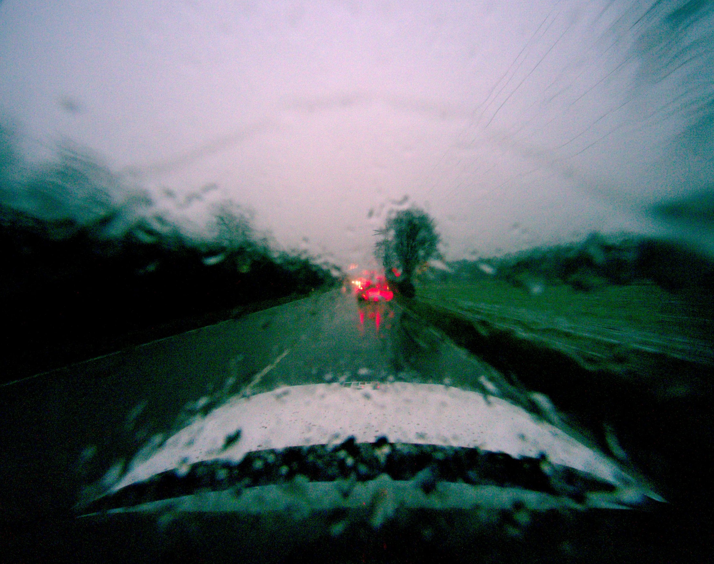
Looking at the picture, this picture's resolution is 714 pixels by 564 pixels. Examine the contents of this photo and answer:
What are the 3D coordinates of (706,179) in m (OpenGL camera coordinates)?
(4.84, 1.40, -3.76)

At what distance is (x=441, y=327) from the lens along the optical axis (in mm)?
8733

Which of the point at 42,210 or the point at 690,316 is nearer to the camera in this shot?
the point at 690,316

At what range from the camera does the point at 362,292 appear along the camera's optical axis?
18456mm

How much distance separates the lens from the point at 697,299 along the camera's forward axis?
11.9ft

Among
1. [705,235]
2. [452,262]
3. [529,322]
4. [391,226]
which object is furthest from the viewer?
[391,226]

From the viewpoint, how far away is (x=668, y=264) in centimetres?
385

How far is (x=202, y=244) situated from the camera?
19046 mm

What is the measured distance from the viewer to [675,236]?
3.49 meters

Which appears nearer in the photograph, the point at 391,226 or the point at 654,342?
the point at 654,342

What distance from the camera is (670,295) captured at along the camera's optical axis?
380 cm

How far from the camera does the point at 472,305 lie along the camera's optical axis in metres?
33.0

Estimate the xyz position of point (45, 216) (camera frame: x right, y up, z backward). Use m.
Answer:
(-10.04, 2.01, -8.47)

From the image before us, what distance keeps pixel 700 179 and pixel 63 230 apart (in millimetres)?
16206

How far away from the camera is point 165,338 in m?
7.56

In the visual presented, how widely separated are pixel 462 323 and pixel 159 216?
13.9 metres

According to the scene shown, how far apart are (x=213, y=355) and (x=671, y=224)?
7.99 m

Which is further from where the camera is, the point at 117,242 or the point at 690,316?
the point at 117,242

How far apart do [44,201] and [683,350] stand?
53.4 feet

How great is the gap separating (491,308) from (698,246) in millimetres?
27308

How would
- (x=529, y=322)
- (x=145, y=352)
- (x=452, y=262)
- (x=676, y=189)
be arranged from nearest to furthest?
1. (x=676, y=189)
2. (x=145, y=352)
3. (x=452, y=262)
4. (x=529, y=322)

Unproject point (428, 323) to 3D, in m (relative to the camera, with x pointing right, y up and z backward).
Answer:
(2.44, -1.55, -9.84)

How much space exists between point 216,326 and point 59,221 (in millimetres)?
6367
